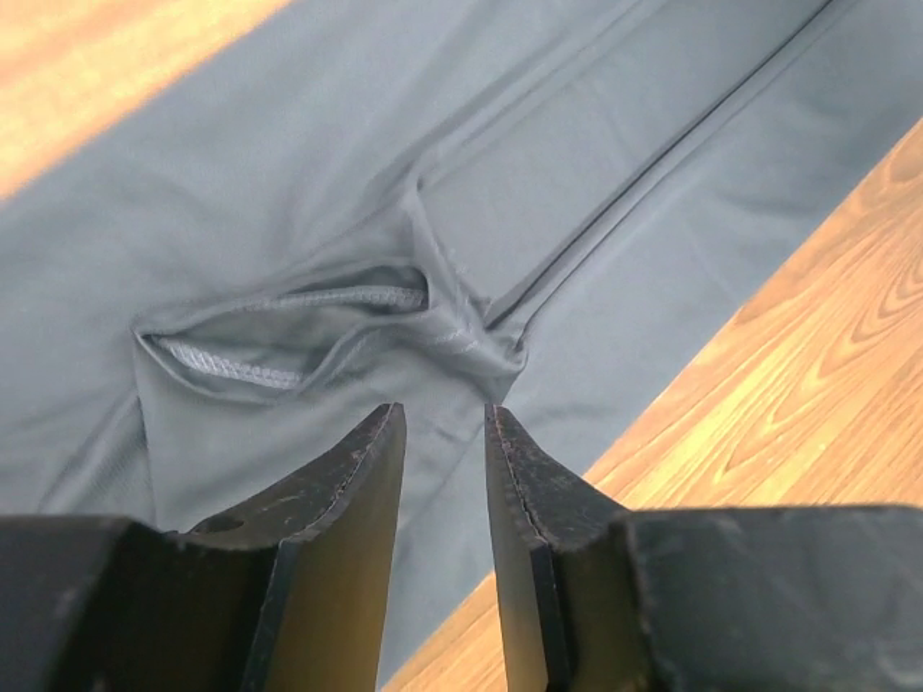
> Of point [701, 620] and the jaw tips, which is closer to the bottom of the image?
point [701, 620]
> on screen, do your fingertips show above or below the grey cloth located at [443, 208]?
below
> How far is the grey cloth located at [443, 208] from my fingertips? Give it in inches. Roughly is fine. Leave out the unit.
5
